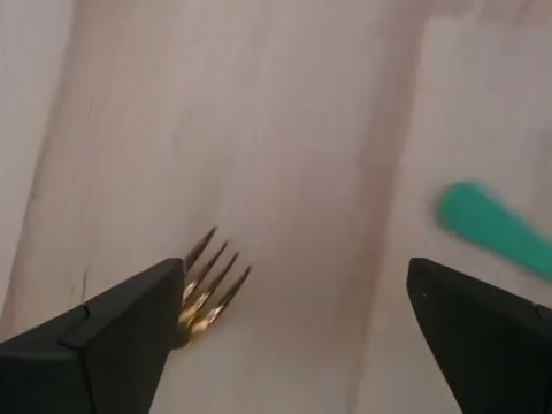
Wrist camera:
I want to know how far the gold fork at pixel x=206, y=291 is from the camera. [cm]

13.7 cm

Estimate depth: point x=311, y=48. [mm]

144 mm

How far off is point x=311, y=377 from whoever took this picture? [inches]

5.2 in

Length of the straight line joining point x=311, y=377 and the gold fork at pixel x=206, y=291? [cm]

4.9 cm

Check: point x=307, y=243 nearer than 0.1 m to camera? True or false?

false

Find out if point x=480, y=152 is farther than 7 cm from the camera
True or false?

true

